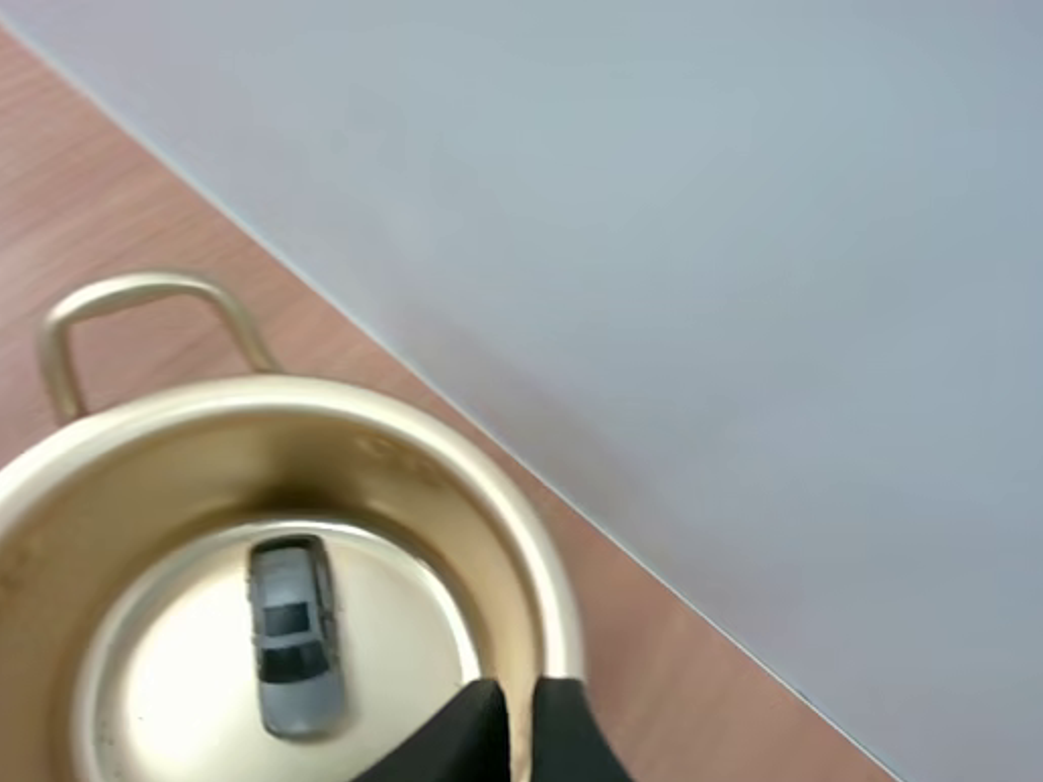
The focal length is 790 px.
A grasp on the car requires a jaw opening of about 2.6 cm.
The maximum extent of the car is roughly 6.7 cm.
